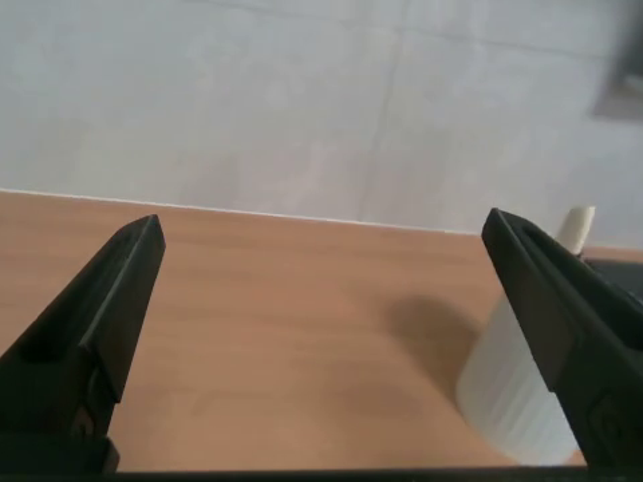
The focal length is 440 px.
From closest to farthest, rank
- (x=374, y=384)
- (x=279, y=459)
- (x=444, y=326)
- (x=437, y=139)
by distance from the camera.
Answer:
(x=279, y=459), (x=374, y=384), (x=444, y=326), (x=437, y=139)

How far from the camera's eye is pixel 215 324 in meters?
0.605

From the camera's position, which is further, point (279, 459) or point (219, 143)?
point (219, 143)

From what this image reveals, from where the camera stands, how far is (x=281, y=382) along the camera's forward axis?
0.541 metres

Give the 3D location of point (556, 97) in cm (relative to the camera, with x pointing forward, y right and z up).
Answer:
(89.6, 47.5, 29.2)

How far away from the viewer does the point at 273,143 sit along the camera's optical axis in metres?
0.859

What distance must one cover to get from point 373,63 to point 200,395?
2.113 ft

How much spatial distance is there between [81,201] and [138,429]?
1.827 feet

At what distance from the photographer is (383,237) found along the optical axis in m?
0.946

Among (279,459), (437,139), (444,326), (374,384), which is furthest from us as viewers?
(437,139)

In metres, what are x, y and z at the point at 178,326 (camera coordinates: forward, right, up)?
(0.588, -0.199, -0.118)

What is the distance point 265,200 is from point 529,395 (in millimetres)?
617

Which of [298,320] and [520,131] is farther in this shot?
[520,131]

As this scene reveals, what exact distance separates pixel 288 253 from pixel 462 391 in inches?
15.04

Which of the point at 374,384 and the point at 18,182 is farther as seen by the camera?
the point at 18,182

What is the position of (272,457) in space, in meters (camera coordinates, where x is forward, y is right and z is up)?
(0.441, -0.051, -0.225)

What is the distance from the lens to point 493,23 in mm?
802

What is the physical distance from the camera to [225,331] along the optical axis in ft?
1.966

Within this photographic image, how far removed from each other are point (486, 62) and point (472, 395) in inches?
24.34

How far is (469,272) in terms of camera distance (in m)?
0.884

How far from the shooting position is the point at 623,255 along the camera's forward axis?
3.677 ft

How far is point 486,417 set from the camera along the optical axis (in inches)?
21.00

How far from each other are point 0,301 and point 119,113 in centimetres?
39.9
